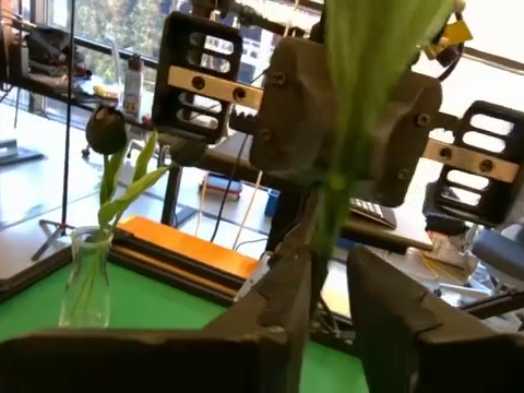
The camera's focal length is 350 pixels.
Q1. Forward distance along the tool axis, fingertips to the leaf @ [112, 209]? Answer in cm. Return JSON.
A1. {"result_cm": 25.8}

Q2. Which way is the leaf @ [112, 209] from the gripper, left or right? Return JSON.
A2. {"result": "left"}

